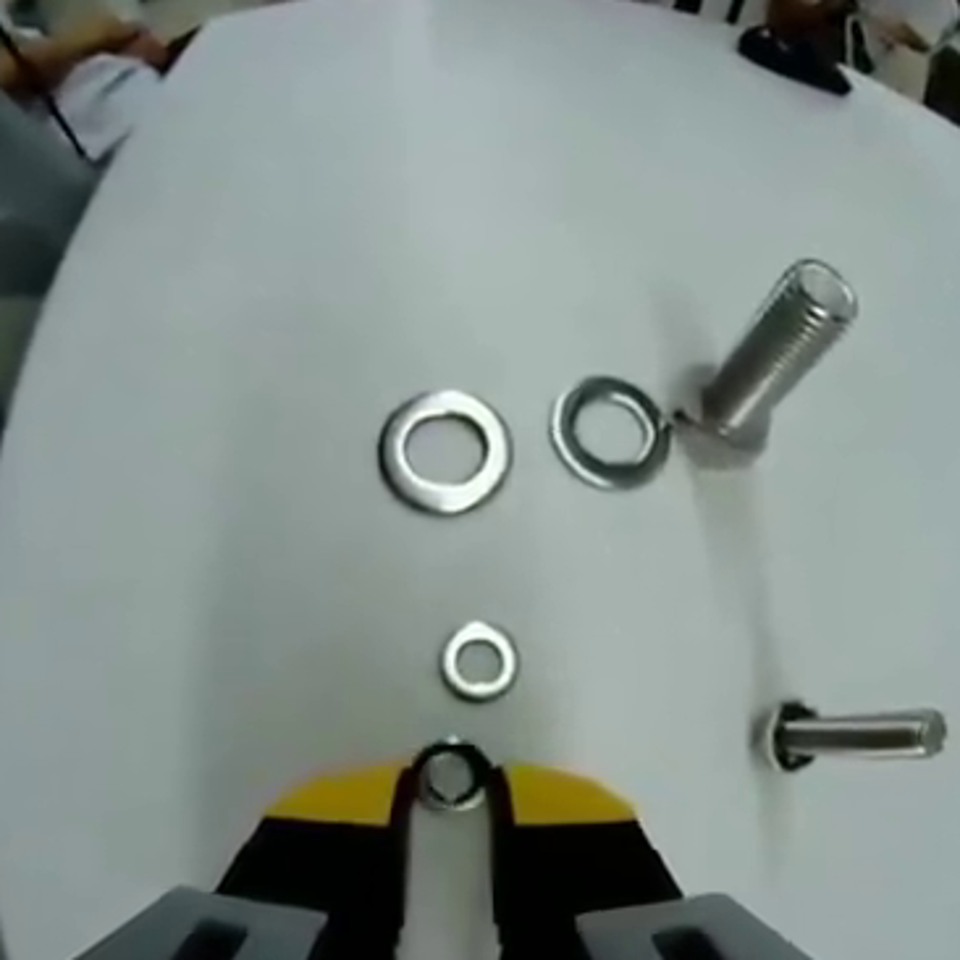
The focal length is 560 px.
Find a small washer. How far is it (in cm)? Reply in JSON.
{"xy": [478, 633], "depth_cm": 13.3}
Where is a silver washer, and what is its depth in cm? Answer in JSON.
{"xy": [426, 494], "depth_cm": 14.4}
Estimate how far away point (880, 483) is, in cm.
14.4
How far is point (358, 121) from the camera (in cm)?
20.8
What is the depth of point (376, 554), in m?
0.141
